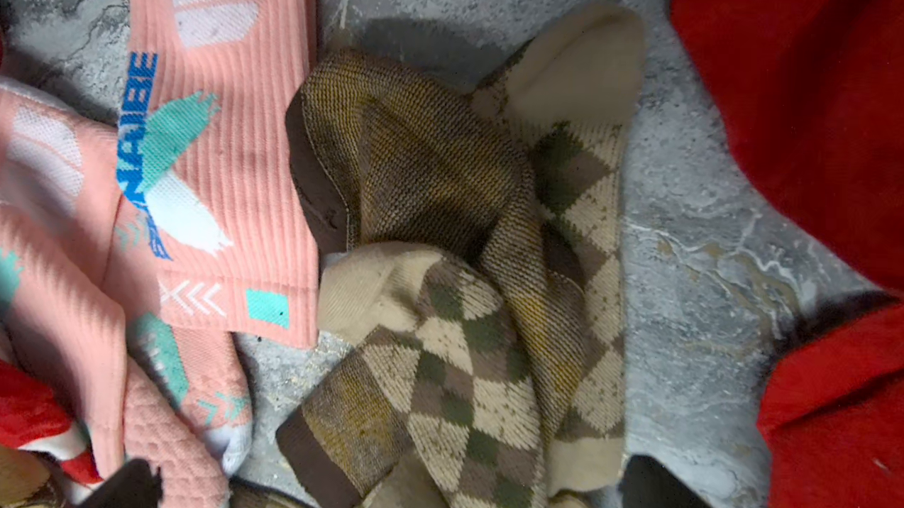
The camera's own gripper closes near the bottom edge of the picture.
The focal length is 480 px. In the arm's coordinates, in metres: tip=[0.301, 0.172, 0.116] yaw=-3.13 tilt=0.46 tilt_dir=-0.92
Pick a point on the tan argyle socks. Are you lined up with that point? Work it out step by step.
Tan argyle socks: at (471, 351)
Spot straight below the gripper: (460, 358)
Gap right in the image: about 0.005 m
Gap up in the image: about 0.004 m
Image right, in the arm's axes = (cos(yaw), sin(yaw)) = (cos(-3.13), sin(-3.13)) = (-1.000, -0.012)
Image up, in the arm's axes = (-sin(yaw), cos(yaw)) = (0.012, -1.000)
Move = gap right * image right + gap up * image up = 0.005 * (-1.000, -0.012) + 0.004 * (0.012, -1.000) = (-0.005, -0.004) m
New position = tip + move = (0.301, 0.172) + (-0.005, -0.004) = (0.296, 0.168) m
Length of the move = sqrt((-0.005)^2 + (-0.004)^2) = 0.006 m
Lined up (within 0.02 m)? 0.006 < 0.02, so yes
